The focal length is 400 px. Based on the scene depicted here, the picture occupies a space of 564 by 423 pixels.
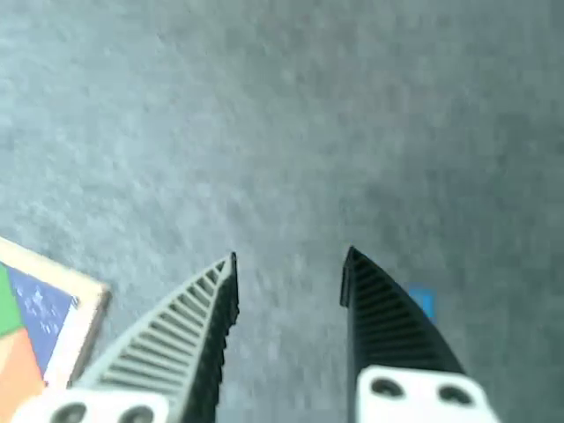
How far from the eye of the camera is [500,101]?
192 mm

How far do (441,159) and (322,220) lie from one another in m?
0.066

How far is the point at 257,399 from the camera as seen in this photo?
20.6cm

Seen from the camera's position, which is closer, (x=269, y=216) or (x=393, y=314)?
(x=393, y=314)

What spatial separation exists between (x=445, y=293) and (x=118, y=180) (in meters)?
0.181

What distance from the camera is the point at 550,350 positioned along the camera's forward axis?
186mm

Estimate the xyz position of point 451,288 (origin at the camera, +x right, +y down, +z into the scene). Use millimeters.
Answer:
(83, 37, 193)

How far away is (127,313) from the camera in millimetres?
217

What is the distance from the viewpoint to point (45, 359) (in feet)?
0.734

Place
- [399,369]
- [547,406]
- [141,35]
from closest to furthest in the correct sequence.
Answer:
[399,369] → [547,406] → [141,35]

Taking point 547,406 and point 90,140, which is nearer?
point 547,406

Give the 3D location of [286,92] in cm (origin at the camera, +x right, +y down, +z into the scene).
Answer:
(0.3, -6.3, 21.0)

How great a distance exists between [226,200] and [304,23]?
101mm

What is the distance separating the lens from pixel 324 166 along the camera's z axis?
205 mm

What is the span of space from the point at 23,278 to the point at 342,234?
0.596ft

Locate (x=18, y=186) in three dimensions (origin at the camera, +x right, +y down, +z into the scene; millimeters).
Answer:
(-149, -15, 228)

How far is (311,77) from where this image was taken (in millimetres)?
208

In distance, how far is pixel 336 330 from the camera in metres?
0.201

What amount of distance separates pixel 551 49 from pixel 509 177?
6.4 centimetres

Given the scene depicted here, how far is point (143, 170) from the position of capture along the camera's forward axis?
0.719 feet

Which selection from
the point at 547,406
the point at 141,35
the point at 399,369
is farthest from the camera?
the point at 141,35

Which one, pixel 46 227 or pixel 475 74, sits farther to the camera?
pixel 46 227

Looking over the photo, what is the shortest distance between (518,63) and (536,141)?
3.9 centimetres
